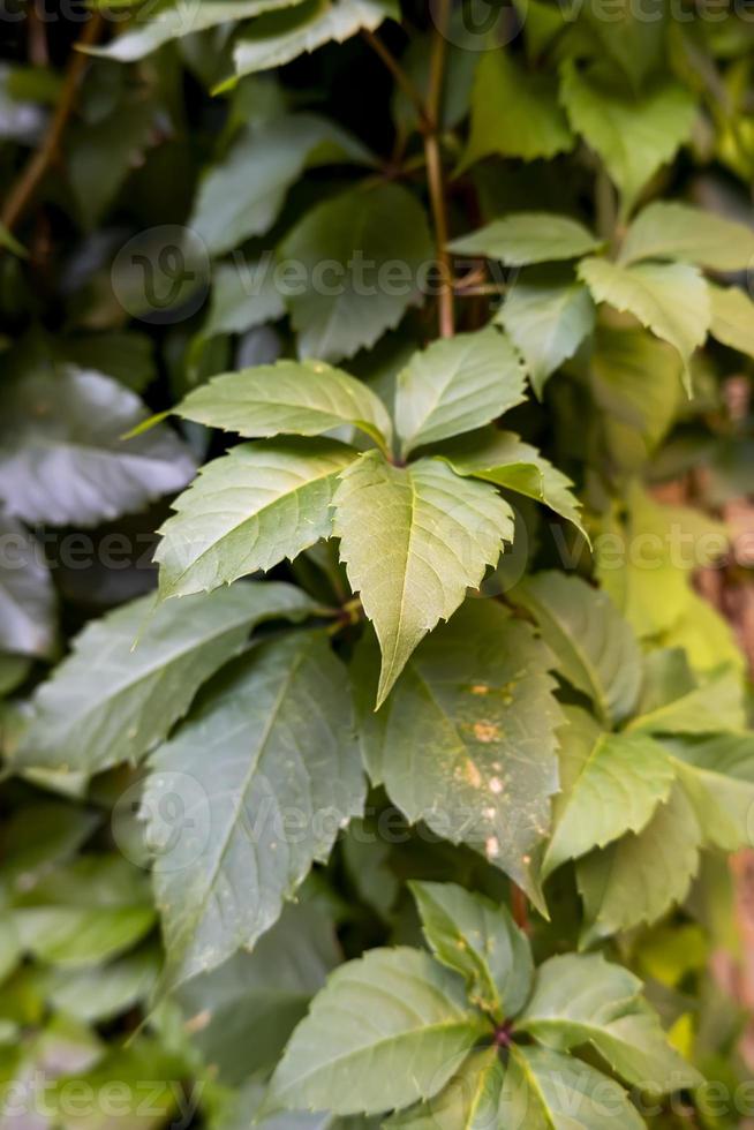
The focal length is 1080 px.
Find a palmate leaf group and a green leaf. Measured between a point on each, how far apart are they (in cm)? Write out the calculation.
Palmate leaf group: at (454, 1025), depth: about 32.0 cm
Green leaf: at (251, 798), depth: about 33.5 cm
Offset across the image: about 8.9 cm
Depth offset = 33.5 - 32.0 = 1.5 cm
Total distance = sqrt(offset across the image^2 + depth offset^2) = sqrt(8.9^2 + 1.5^2) = 9.0 cm
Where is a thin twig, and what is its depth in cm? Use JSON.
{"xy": [429, 150], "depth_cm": 42.1}
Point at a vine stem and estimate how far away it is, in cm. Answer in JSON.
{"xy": [397, 73], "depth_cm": 40.5}
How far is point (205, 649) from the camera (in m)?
0.367
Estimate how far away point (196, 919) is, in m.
0.321
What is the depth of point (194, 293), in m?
0.457
